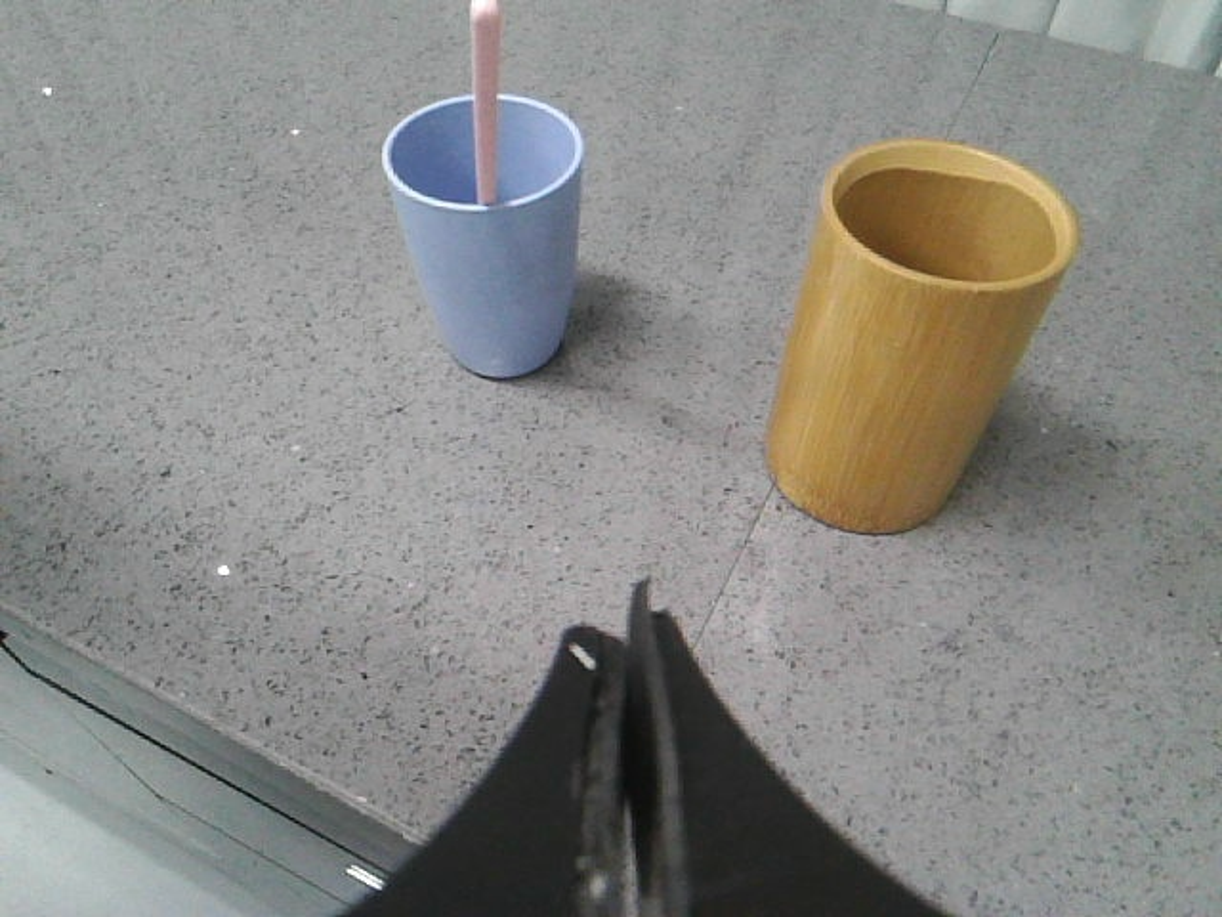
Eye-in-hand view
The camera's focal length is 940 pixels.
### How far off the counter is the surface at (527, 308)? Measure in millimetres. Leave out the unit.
49

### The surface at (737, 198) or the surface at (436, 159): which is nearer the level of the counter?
surface at (737, 198)

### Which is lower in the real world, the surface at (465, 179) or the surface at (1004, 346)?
surface at (465, 179)

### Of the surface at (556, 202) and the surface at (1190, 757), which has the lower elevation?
surface at (1190, 757)

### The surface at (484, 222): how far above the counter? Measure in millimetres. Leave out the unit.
100

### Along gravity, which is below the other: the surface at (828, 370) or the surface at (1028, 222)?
surface at (828, 370)

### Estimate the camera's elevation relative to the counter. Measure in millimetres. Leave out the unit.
317

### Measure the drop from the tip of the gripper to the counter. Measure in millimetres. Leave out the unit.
207

